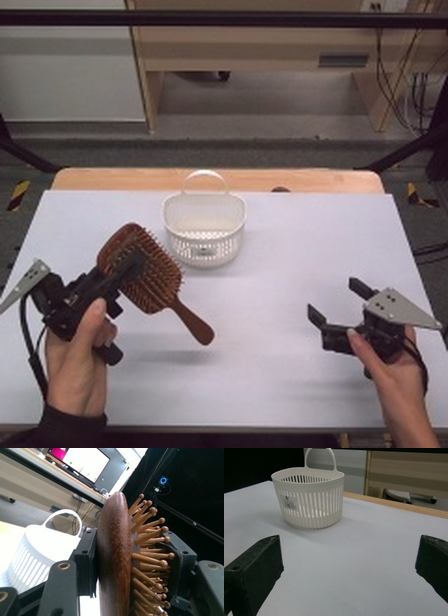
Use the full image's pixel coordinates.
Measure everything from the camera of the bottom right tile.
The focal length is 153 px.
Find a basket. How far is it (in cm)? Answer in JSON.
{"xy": [308, 497], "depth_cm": 28.2}
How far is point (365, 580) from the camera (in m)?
0.22
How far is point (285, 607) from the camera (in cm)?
18.4
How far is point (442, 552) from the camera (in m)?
0.07
